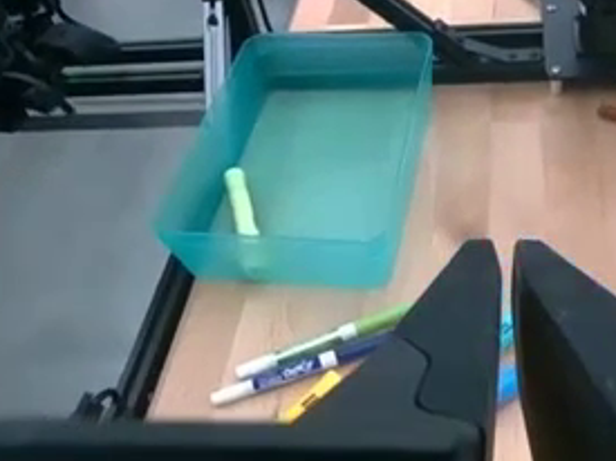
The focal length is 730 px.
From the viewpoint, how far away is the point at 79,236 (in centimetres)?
195.6

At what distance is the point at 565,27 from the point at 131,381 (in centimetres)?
50.0

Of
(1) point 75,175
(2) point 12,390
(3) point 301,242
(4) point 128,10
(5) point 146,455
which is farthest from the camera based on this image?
(4) point 128,10

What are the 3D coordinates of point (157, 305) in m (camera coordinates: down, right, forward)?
(0.058, -0.114, 0.613)

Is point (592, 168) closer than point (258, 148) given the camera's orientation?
Yes

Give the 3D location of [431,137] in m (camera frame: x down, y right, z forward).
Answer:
(-0.086, 0.115, 0.665)

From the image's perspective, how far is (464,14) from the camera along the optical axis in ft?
2.54

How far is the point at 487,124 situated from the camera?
0.66 metres

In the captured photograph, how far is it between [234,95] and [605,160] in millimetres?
349

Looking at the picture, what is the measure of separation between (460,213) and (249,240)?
17.4 cm

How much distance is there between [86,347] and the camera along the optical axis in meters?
1.71

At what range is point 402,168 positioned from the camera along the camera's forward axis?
58.5 centimetres

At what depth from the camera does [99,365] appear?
5.472 ft

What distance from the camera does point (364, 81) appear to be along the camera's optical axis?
2.382 ft

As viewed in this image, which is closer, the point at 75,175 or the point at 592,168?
the point at 592,168

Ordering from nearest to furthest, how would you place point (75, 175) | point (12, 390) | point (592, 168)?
point (592, 168) < point (12, 390) < point (75, 175)

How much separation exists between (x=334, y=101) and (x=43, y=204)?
1.52m

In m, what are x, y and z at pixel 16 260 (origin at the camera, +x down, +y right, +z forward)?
(0.067, -0.697, 1.947)

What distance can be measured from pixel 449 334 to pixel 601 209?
536 millimetres

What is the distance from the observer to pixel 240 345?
567 millimetres

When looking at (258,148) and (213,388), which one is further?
(258,148)

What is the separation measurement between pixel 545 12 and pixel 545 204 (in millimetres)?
240

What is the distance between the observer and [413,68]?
699mm
